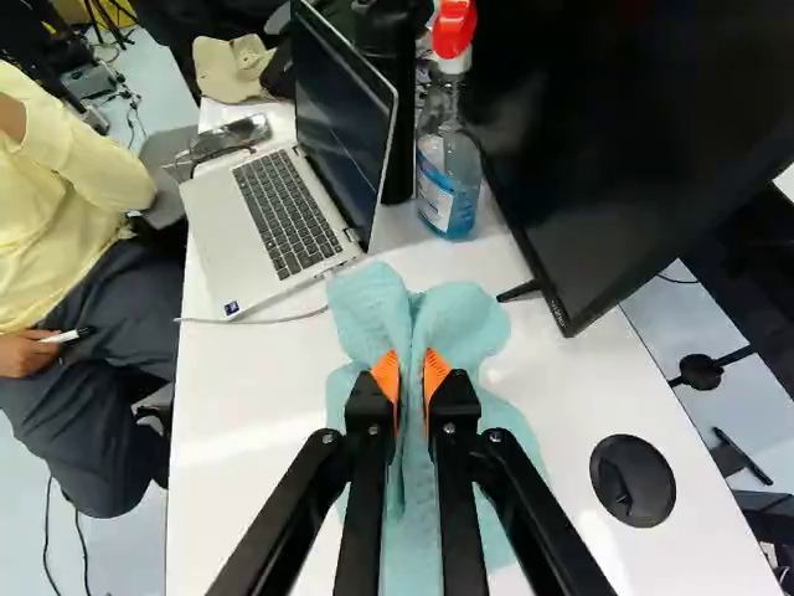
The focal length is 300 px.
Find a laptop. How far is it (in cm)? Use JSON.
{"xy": [282, 217], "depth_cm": 48.4}
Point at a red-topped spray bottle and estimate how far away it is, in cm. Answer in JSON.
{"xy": [450, 180], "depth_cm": 37.1}
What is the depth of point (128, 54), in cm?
245.7
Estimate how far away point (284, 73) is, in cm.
61.0
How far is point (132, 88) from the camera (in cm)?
219.3
